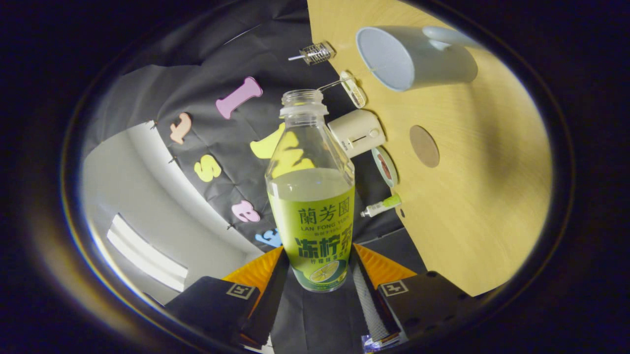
Which is further off, the round brown coaster at x=425, y=146 or the small green-capped tube at x=381, y=206?
Answer:
That's the small green-capped tube.
Which is further off, the spot at pixel x=272, y=135 or the spot at pixel x=250, y=192?
Answer:
That's the spot at pixel x=250, y=192.
Which is further off, the spot at pixel x=363, y=228 or the spot at pixel x=269, y=106?
Answer:
That's the spot at pixel x=363, y=228.
Which is further off, the spot at pixel x=372, y=242 or the spot at pixel x=335, y=285?
Answer:
That's the spot at pixel x=372, y=242.
What's the camera's distance to the spot at pixel x=276, y=188 (inches)?
Answer:
Maybe 3.4 in.
